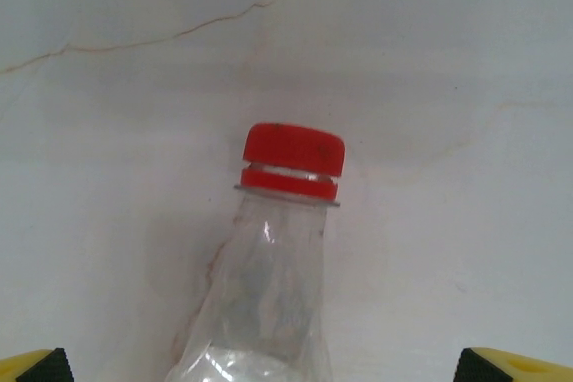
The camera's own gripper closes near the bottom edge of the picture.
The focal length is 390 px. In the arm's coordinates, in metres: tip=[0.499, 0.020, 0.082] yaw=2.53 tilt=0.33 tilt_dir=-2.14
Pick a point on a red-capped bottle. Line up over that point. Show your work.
Red-capped bottle: at (263, 313)
Spot straight below the gripper: (262, 295)
Error right in the image ~ 0.000 m
Error up in the image ~ -0.007 m
Image right, in the arm's axes = (cos(yaw), sin(yaw)) = (cos(2.53), sin(2.53)) = (-0.819, 0.574)
Image up, in the arm's axes = (-sin(yaw), cos(yaw)) = (-0.574, -0.819)
Move = error right * image right + error up * image up = 0.000 * (-0.819, 0.574) + (-0.007) * (-0.574, -0.819) = (0.004, 0.006) m
Target = tip + move = (0.499, 0.020) + (0.004, 0.006) = (0.503, 0.026) m
Distance to move = sqrt(0.004**2 + 0.006**2) = 0.007 m
Lined up to begin with (within 0.02 m)? 0.007 < 0.02, so yes
